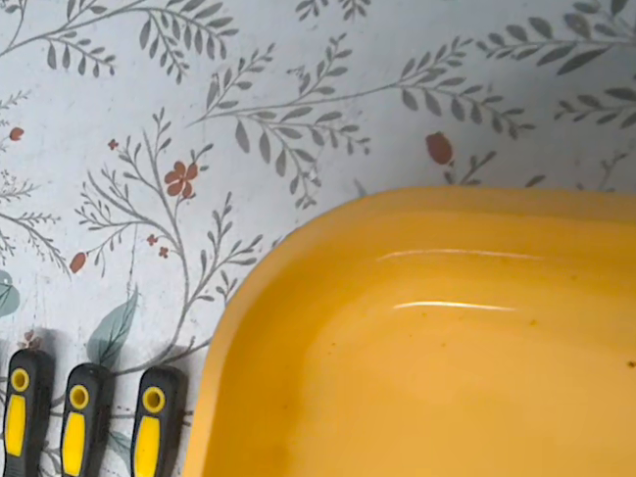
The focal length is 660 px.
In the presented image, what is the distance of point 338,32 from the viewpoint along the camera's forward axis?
0.246 m

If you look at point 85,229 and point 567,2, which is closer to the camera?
point 567,2

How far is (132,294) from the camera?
0.244m

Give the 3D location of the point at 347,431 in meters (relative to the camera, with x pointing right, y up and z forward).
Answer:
(0.008, -0.058, 0.216)

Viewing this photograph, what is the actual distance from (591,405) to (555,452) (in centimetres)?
1.5

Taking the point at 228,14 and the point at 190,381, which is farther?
the point at 228,14

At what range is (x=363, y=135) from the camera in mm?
237

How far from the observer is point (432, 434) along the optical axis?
0.212 meters

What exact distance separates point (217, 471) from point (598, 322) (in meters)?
0.111

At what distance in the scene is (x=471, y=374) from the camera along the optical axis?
213mm

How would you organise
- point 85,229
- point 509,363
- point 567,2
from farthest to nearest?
point 85,229, point 567,2, point 509,363

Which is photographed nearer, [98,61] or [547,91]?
[547,91]

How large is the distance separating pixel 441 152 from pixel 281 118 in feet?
0.175

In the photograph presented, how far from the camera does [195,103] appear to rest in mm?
252

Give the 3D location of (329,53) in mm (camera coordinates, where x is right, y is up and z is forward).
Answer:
(0, 57, 245)

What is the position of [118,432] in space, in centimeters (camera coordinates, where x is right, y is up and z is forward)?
(-7.5, -6.8, 23.4)

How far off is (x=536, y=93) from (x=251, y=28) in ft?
0.309

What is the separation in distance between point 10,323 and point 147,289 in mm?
66

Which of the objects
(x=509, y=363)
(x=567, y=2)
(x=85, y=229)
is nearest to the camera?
(x=509, y=363)

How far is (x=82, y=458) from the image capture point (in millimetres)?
222

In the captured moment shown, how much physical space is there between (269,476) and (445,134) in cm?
11.4

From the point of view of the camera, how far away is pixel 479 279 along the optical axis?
0.213 meters

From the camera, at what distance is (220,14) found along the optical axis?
25.6 cm
